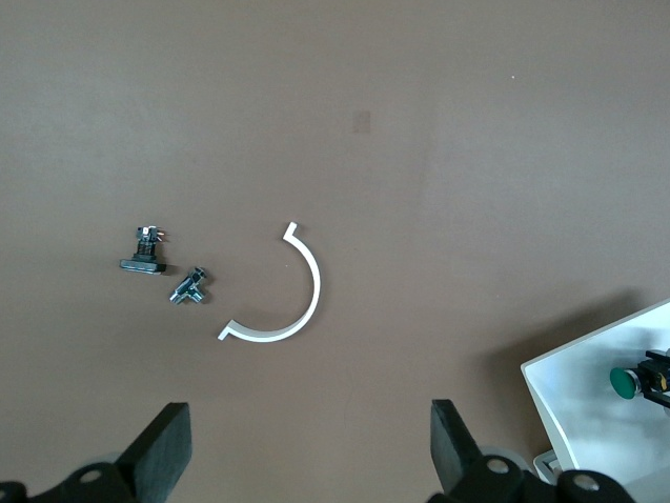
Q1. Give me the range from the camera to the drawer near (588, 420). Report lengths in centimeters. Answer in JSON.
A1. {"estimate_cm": 56.3}

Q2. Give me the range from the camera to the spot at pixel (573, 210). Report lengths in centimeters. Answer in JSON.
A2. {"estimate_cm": 57.7}

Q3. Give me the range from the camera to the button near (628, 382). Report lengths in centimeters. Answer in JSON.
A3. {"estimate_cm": 50.9}

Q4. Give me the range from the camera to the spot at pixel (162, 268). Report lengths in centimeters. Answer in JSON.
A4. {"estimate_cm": 57.2}

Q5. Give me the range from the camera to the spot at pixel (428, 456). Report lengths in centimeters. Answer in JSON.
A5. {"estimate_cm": 62.1}

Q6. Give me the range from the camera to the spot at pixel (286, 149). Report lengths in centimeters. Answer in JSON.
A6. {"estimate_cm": 56.5}

